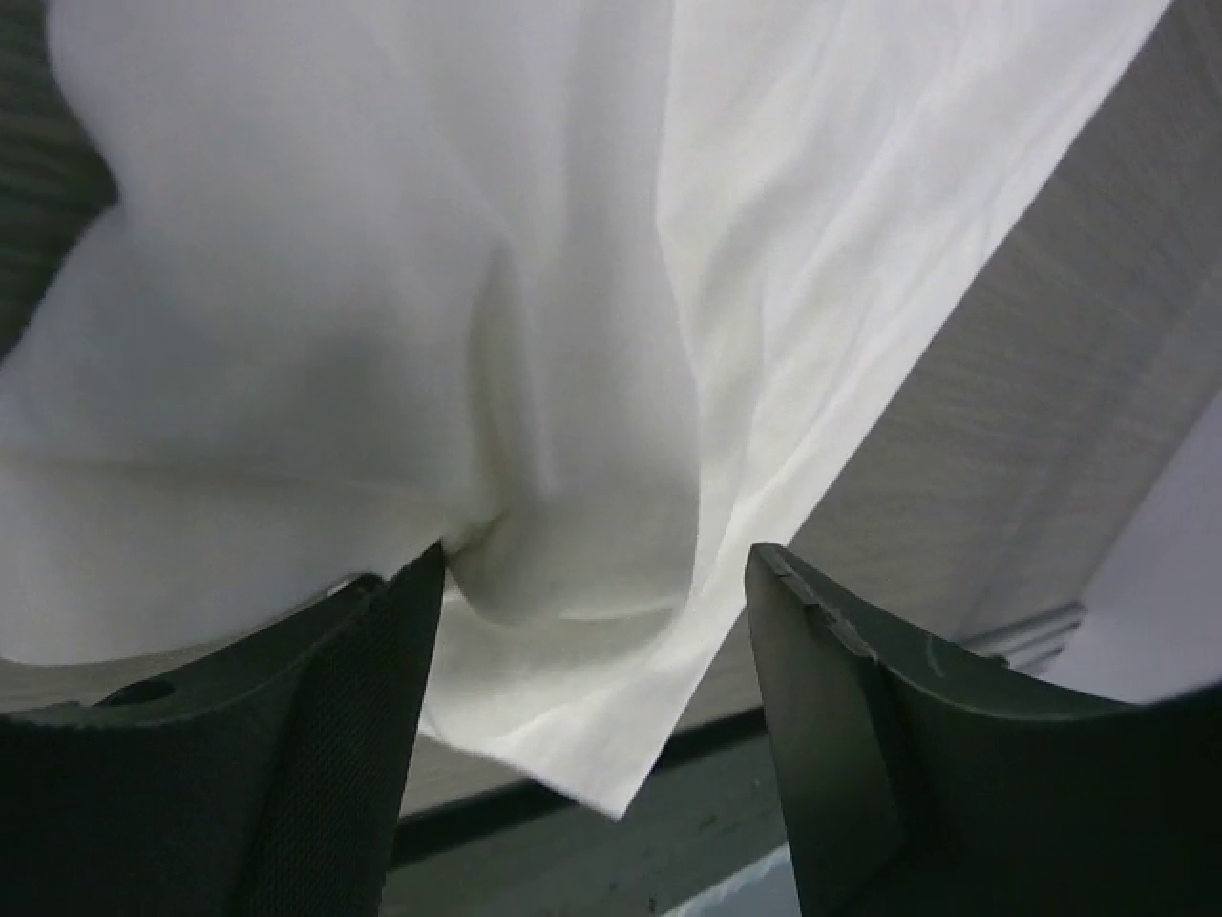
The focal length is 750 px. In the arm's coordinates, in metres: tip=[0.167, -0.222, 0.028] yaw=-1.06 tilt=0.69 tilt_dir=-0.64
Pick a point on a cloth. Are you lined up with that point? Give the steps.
Cloth: pixel (558, 287)
Where the gripper would land if lowered vertically: (579, 539)
Gap right in the picture ≈ 0.002 m
Gap up in the picture ≈ 0.051 m
Picture right, in the arm's axes = (cos(yaw), sin(yaw)) = (cos(-1.06), sin(-1.06)) = (0.489, -0.872)
Picture up, in the arm's axes = (-sin(yaw), cos(yaw)) = (0.872, 0.489)
Move = gap right · picture right + gap up · picture up = 0.002 · (0.489, -0.872) + 0.051 · (0.872, 0.489) = (0.045, 0.023) m
Target = tip + move = (0.167, -0.222) + (0.045, 0.023) = (0.212, -0.199) m
Length of the move = √(0.045² + 0.023²) = 0.051 m
Lined up (within 0.02 m)? 0.051 ≥ 0.02, so no
